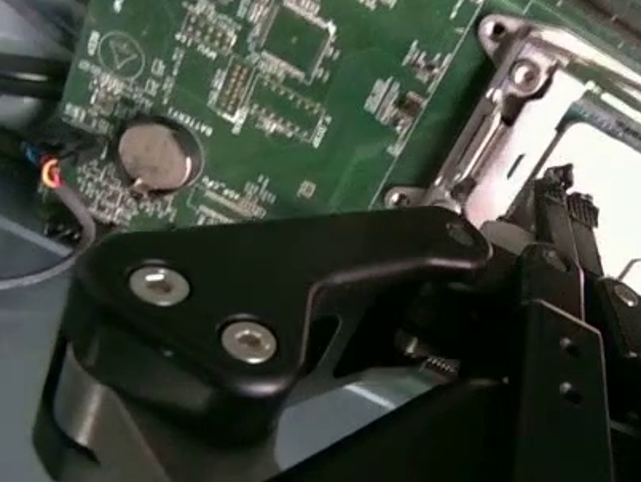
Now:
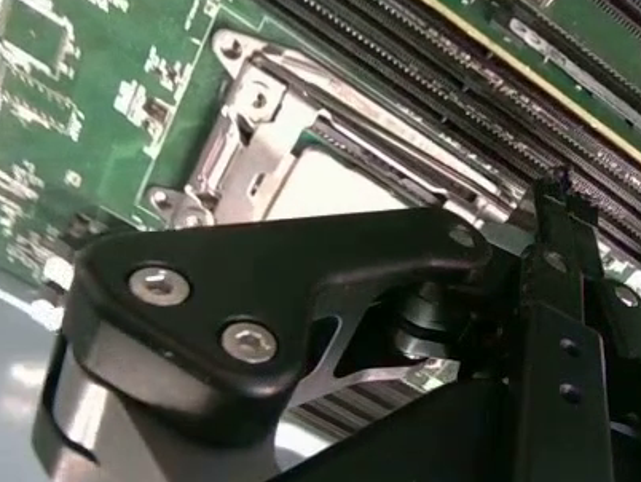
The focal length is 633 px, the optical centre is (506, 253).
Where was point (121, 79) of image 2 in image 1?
[377, 77]
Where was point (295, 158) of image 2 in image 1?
[558, 134]
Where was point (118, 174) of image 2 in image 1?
[356, 178]
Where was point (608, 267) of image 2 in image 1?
out of view
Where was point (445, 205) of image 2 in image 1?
out of view
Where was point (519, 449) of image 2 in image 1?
on the gripper
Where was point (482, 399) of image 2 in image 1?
on the gripper
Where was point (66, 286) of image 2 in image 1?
hidden
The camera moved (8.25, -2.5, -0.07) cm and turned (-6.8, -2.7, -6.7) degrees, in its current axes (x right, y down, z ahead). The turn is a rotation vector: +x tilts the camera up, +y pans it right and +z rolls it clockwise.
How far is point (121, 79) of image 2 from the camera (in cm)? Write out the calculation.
Same point in image 1: (377, 77)
Lens distortion: small
With the camera's turn undone = (377, 77) rotated by (6.8, 2.7, 6.7) degrees = (430, -18)
Shift in x = 430 − 121 = 309 px
Pixels from centre = 430 − 506 = -76 px
Depth = (focal length × move right − pixels from centre × move ahead) / shift = (633 × 8.25 − (-76) × (-0.07)) / 309 = (5222.25 − 5.32) / 309 = 5216.93 / 309 = 16.9 cm
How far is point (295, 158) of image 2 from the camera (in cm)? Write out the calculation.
Same point in image 1: (558, 134)
Lens distortion: small
With the camera's turn undone = (558, 134) rotated by (6.8, 2.7, 6.7) degrees = (609, 62)
Shift in x = 609 − 295 = 314 px
Pixels from centre = 609 − 506 = 103 px
Depth = (focal length × move right − pixels from centre × move ahead) / shift = (633 × 8.25 − 103 × (-0.07)) / 314 = (5222.25 − (-7.21)) / 314 = 5229.46 / 314 = 16.7 cm
